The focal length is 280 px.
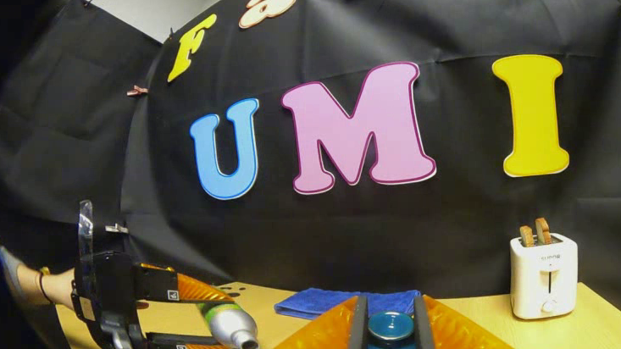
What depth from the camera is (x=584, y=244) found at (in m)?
0.368

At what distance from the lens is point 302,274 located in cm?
81.6

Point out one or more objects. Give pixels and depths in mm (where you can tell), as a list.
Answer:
- dark blue teacup lid (390, 324): 101 mm
- bottle (230, 324)
- white toaster (543, 274): 314 mm
- folded blue cloth (319, 301): 688 mm

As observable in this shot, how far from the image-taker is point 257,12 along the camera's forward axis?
3.330ft

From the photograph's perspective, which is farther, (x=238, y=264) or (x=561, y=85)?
(x=238, y=264)

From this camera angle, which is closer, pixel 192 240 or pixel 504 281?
pixel 504 281

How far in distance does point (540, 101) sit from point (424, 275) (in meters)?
0.582

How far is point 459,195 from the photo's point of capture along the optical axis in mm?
562

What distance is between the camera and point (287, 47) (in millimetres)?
866

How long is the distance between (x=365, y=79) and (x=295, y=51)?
1.020 feet

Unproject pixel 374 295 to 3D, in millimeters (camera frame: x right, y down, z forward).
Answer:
(159, 381, 677)

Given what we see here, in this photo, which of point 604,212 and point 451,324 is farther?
point 604,212

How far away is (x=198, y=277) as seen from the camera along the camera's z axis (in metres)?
1.070

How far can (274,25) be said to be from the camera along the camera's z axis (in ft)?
3.033

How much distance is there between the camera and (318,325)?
10.6 centimetres

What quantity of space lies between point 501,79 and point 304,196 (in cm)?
63.4

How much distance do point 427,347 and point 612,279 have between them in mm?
741

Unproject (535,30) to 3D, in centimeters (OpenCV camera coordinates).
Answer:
(52.4, -43.7, 42.0)
